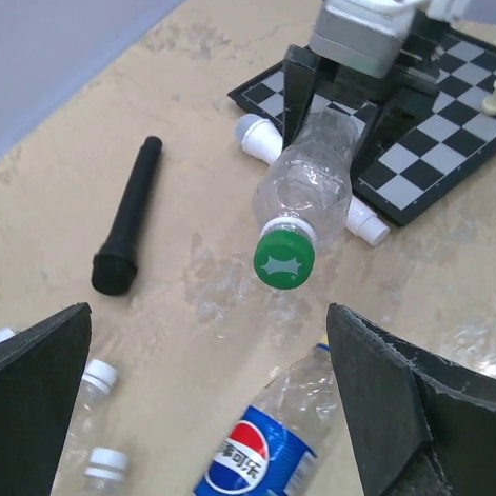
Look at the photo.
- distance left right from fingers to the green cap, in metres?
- right 0.04m
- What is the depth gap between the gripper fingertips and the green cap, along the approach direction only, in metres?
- 0.05m
